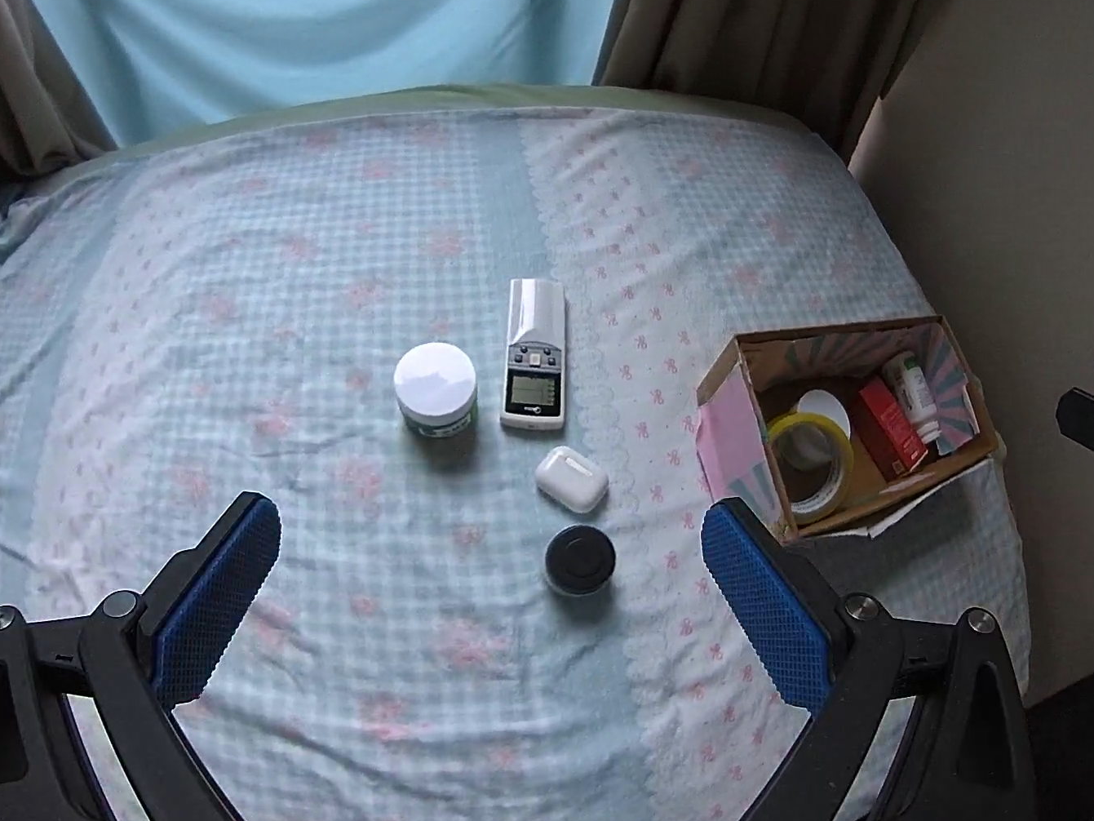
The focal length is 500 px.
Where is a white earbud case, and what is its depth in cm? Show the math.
Position in the image: (571, 478)
Endpoints: (542, 460), (602, 500)
Apparent span = √((602 - 542)² + (500 - 460)²) = 72 px
Actual span ≈ 6.1 cm
Depth = focal length × actual span / apparent span = 500 × 6.1 / 72 = 42.4 cm
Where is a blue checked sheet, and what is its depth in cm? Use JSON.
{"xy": [249, 348], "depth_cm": 47.4}
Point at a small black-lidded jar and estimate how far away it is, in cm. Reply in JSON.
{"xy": [579, 560], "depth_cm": 34.5}
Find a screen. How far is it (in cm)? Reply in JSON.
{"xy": [533, 392], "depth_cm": 44.9}
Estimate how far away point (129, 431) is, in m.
0.418
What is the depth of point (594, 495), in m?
0.396
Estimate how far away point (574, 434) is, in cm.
44.2
